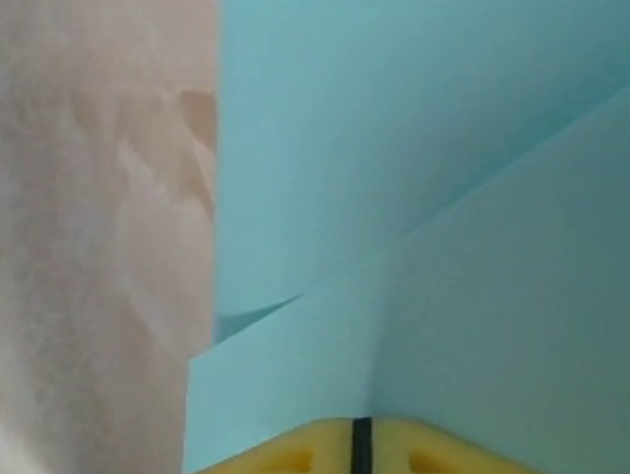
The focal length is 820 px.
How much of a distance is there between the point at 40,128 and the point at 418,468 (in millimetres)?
105

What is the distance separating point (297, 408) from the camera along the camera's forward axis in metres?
0.103

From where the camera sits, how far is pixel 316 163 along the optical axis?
0.308 ft

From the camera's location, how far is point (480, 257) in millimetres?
78

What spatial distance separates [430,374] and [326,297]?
0.016m

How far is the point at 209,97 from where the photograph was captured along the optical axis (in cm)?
10.9

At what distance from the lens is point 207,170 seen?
4.51 inches

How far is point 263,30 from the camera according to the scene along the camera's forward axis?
95 millimetres

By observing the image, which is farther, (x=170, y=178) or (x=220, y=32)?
(x=170, y=178)

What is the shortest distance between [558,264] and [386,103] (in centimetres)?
2.4

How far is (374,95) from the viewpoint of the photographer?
84 millimetres

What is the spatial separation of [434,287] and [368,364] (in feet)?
0.048

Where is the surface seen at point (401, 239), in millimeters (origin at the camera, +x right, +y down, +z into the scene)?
(9, 0, 86)

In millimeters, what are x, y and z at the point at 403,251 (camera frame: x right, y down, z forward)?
(9, 1, 86)

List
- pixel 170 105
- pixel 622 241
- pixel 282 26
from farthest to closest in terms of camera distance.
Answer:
pixel 170 105, pixel 282 26, pixel 622 241

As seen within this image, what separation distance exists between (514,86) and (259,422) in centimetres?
5.9

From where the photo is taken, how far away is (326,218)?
95 mm

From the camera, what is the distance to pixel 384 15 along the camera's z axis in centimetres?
8.1

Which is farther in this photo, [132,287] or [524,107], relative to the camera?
[132,287]

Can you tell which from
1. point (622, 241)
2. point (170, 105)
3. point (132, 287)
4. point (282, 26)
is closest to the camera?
point (622, 241)

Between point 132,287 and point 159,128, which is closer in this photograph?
point 159,128

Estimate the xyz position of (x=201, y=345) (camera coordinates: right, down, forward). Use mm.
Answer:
(-17, 16, 128)

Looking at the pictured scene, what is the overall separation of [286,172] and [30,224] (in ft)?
0.301
